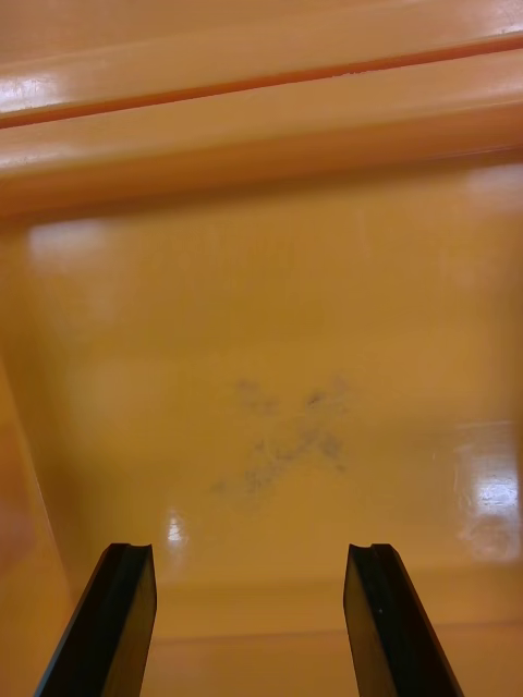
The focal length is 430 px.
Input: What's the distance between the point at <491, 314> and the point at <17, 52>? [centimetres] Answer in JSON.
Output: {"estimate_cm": 24.7}
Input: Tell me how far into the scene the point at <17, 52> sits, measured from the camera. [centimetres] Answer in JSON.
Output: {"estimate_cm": 18.6}
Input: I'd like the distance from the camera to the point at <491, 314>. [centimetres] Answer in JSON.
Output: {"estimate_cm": 20.8}
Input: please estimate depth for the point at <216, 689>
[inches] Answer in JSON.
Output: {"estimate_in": 9.4}
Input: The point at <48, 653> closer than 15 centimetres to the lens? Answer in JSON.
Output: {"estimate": false}
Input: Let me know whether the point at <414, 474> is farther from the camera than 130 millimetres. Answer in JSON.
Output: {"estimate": true}
